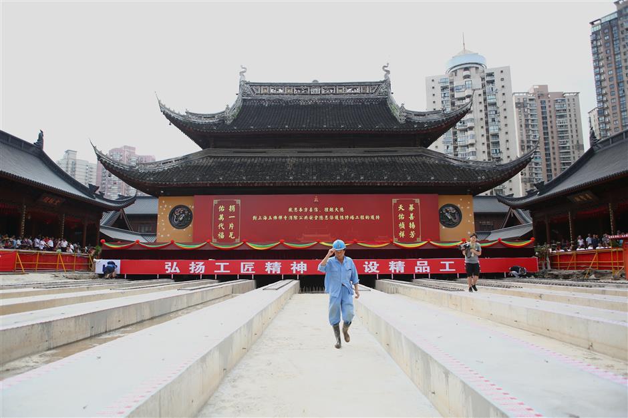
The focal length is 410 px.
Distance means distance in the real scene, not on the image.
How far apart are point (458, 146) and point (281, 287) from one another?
6550 centimetres

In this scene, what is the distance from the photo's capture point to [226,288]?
43.4 feet

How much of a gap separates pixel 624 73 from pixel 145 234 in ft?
240

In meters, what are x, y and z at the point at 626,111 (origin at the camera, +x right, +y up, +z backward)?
(49.65, 15.42, -64.31)

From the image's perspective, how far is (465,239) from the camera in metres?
20.4

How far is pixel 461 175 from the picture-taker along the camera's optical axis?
20594 mm

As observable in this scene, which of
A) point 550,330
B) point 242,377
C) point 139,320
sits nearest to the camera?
point 242,377

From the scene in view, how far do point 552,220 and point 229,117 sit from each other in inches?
829

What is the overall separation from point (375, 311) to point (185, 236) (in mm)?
16266

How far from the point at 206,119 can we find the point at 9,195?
10.4 m

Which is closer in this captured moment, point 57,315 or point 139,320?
point 57,315

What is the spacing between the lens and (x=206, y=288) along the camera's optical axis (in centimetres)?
1192

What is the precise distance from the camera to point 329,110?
24.7 metres

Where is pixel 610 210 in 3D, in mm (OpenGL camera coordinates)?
(14834, -83, -20250)

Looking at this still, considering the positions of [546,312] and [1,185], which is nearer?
[546,312]

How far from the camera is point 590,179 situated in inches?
824

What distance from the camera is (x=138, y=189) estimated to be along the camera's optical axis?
21.0 m

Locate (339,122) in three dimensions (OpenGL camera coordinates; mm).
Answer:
(1454, 4892, -22922)

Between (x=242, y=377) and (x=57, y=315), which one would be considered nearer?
(x=242, y=377)

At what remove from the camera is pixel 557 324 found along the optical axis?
18.4 ft

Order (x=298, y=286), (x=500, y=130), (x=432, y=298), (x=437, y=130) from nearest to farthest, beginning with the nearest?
(x=432, y=298) → (x=298, y=286) → (x=437, y=130) → (x=500, y=130)

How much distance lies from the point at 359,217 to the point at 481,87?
2401 inches

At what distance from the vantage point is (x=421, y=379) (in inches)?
149
